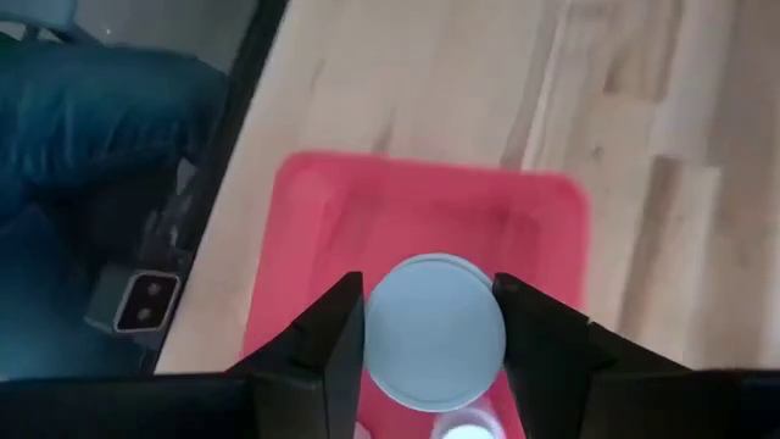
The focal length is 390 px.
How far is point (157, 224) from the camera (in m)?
0.292
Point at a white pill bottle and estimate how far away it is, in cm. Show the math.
Location: (435, 329)
Endpoints: (435, 254), (435, 411)
Size in pixels = 411 - 254 = 157 px
Real size: about 3.6 cm
Distance from the camera = focal length * real size / size in pixels = 390 * 3.6 / 157 = 8.9 cm
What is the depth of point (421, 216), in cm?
29.5
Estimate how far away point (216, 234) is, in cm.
31.5
